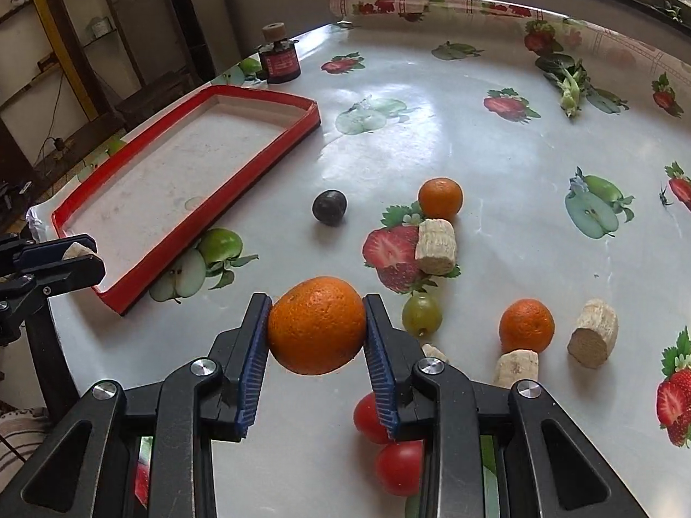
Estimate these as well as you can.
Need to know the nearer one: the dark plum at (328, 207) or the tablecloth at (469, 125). The dark plum.
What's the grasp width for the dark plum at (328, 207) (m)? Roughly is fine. ~0.03 m.
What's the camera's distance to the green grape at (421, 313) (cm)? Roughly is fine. ~19 cm.
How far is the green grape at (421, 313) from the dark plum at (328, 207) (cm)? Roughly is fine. ~11 cm.
